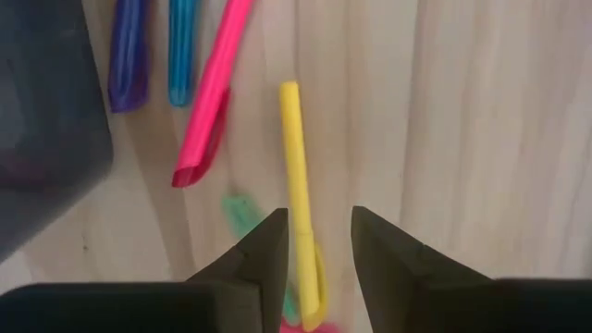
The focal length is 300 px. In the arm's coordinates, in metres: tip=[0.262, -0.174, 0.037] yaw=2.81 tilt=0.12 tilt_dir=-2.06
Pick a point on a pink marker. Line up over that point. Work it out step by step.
Pink marker: at (210, 105)
Spot straight below the gripper: (311, 179)
Error right in the image ≈ -0.048 m
Error up in the image ≈ 0.038 m
Image right, in the arm's axes = (cos(yaw), sin(yaw)) = (cos(2.81), sin(2.81)) = (-0.946, 0.326)
Image up, in the arm's axes = (-sin(yaw), cos(yaw)) = (-0.326, -0.946)
Move = error right · image right + error up · image up = -0.048 · (-0.946, 0.326) + 0.038 · (-0.326, -0.946) = (0.033, -0.052) m
New position = tip + move = (0.262, -0.174) + (0.033, -0.052) = (0.295, -0.226) m
Distance to move = √(0.033² + (-0.052)²) = 0.062 m
Lined up already (within 0.02 m)? 0.062 ≥ 0.02, so no
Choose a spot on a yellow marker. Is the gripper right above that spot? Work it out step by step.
Yellow marker: at (309, 260)
Spot straight below the gripper: (311, 179)
Error right in the image ≈ 0.000 m
Error up in the image ≈ -0.042 m
Image right, in the arm's axes = (cos(yaw), sin(yaw)) = (cos(2.81), sin(2.81)) = (-0.946, 0.326)
Image up, in the arm's axes = (-sin(yaw), cos(yaw)) = (-0.326, -0.946)
Move = error right · image right + error up · image up = 0.000 · (-0.946, 0.326) + (-0.042) · (-0.326, -0.946) = (0.014, 0.040) m
New position = tip + move = (0.262, -0.174) + (0.014, 0.040) = (0.276, -0.134) m
Distance to move = √(0.014² + 0.040²) = 0.042 m
Lined up (within 0.02 m)? 0.042 ≥ 0.02, so no
